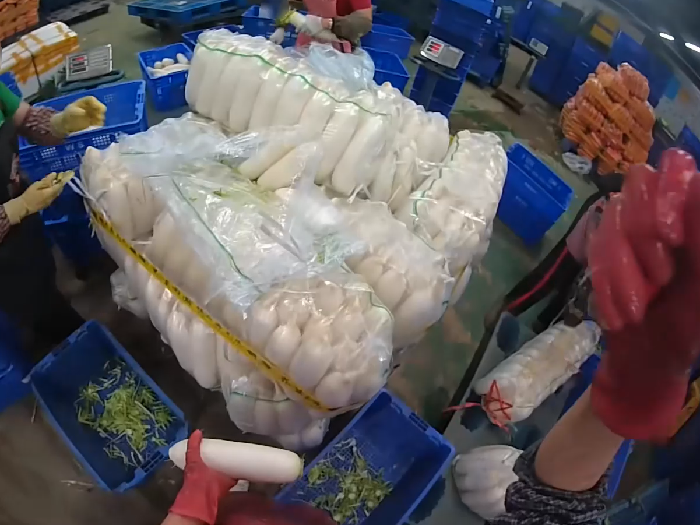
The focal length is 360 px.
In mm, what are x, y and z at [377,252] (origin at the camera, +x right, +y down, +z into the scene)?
(65, -24, 845)

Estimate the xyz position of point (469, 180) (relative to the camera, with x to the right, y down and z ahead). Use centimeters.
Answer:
(41.6, -27.3, 115.4)

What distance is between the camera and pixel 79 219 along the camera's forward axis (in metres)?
1.239

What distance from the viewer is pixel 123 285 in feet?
3.617

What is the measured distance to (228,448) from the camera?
54.8cm

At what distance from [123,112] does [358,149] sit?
1.143m

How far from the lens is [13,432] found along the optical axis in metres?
0.908

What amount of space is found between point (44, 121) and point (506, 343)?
2.186 m

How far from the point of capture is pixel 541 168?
2.662 m

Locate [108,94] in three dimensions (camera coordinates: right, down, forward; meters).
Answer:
(-1.168, -0.867, 1.345)

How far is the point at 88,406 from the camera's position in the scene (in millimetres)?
1145

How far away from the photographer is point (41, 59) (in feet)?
6.548

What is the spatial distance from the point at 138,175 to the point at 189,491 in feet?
2.428

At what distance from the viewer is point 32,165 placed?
103.7 centimetres

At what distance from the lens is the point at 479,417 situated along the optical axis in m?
1.496

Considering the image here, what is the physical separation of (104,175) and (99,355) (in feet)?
3.304

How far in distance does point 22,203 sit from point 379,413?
1461 millimetres
